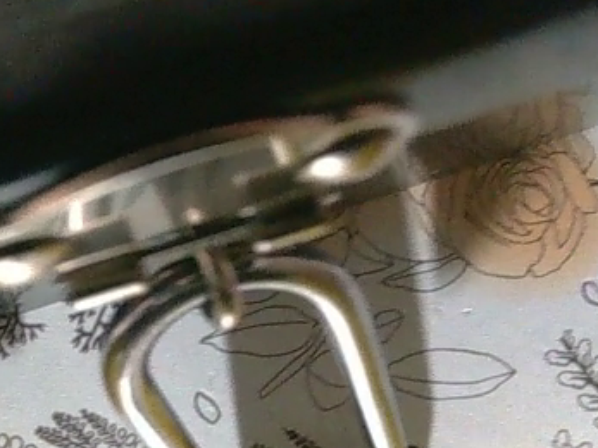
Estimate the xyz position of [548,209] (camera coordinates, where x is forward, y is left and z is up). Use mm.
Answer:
(116, -41, 2)

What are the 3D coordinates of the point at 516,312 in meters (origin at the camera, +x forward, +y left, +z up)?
(0.113, -0.035, -0.015)

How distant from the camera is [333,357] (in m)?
0.108

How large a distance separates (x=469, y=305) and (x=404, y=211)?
19 millimetres

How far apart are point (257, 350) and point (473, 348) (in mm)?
35

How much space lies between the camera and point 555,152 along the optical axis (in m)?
0.117

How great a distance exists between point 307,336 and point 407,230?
0.024 metres

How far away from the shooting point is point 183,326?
10.6cm

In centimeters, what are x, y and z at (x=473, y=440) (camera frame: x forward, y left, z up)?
(10.9, -2.8, -3.5)

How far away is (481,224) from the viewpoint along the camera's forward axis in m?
0.114

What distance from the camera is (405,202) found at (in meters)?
0.113

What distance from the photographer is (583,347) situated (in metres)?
0.114

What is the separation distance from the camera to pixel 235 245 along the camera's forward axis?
8.0 cm

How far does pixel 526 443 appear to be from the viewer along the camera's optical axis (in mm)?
111

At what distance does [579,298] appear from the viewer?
115 mm

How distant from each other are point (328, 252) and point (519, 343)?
0.035 m
